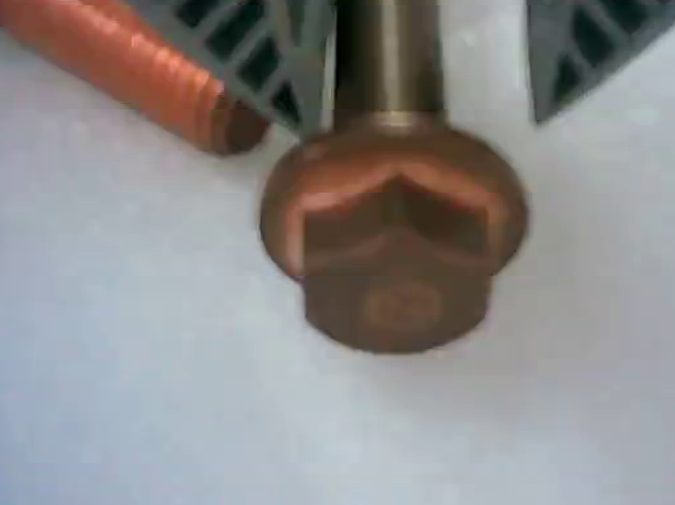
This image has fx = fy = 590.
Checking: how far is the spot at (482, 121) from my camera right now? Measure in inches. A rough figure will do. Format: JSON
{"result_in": 5}
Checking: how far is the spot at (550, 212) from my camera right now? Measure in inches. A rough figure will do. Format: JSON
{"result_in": 6}
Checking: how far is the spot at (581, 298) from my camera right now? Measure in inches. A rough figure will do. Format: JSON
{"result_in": 7}
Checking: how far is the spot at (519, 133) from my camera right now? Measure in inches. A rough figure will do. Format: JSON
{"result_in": 5}
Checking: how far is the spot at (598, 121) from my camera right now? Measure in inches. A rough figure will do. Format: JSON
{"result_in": 5}
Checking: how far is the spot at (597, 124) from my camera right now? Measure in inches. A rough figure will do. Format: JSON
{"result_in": 5}
